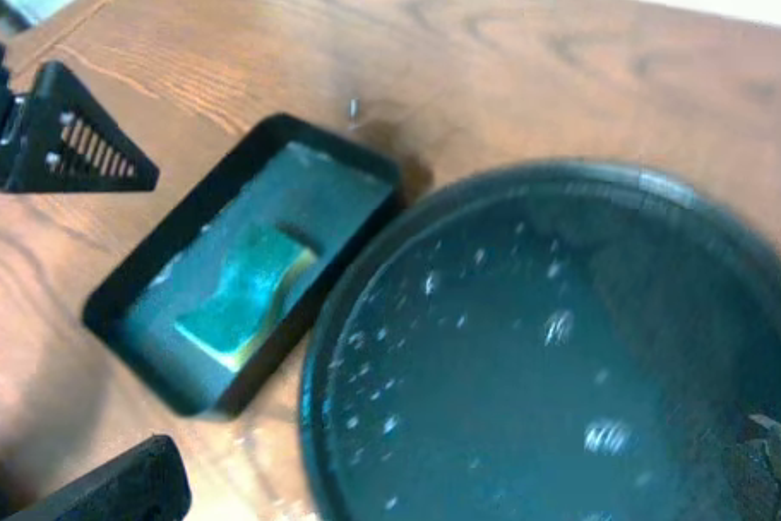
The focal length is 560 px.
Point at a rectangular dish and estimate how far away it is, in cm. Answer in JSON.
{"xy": [319, 185], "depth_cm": 54.5}
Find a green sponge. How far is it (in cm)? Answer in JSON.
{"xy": [250, 288], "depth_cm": 47.0}
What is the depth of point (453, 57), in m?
0.60
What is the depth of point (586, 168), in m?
0.46
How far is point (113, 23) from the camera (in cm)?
82.9
